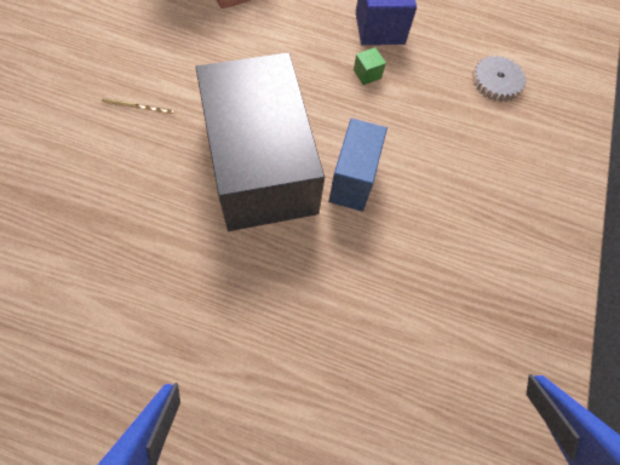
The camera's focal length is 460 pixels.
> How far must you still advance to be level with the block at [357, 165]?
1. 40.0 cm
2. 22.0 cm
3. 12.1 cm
2. 22.0 cm
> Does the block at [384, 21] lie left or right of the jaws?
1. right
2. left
1. right
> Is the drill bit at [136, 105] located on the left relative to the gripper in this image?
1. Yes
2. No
1. Yes
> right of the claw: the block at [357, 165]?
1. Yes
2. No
1. Yes
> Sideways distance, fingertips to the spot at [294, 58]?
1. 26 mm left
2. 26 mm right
1. 26 mm left
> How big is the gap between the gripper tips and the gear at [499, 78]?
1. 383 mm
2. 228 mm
1. 383 mm
